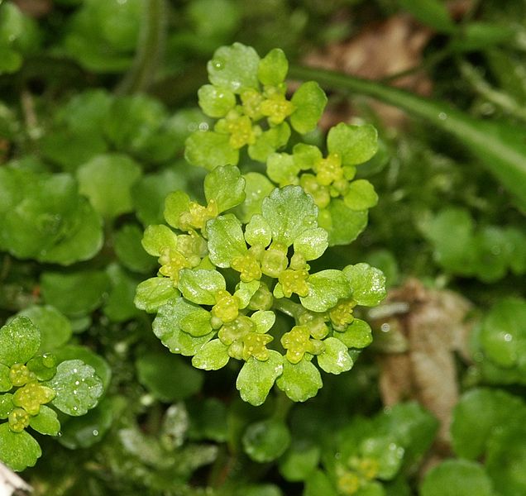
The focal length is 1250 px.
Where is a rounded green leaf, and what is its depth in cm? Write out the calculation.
Location: (481, 419)
Edge pixels: (453, 447), (509, 393)
Size in pixels = sqrt((509 - 453)^2 + (447 - 393)^2) = 78 px
True size: about 1.1 cm
Depth = focal length * true size / size in pixels = 1250 * 1.1 / 78 = 17.6 cm
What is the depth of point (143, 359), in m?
0.172
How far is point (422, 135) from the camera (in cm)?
21.0
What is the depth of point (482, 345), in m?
0.180
